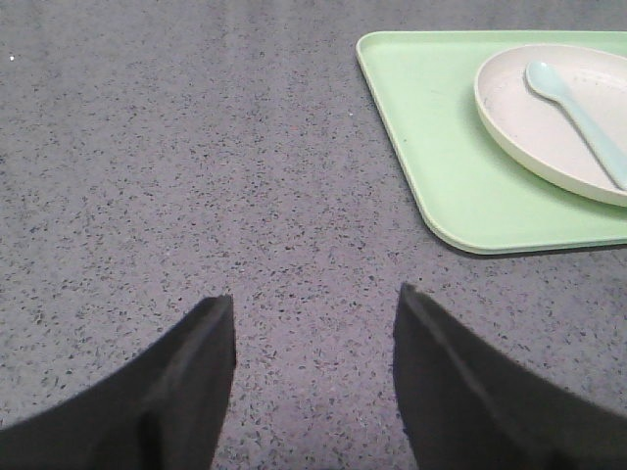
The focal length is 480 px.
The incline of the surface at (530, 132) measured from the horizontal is 2 deg.
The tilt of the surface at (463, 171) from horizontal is 1 deg.
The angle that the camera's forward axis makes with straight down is 40 deg.
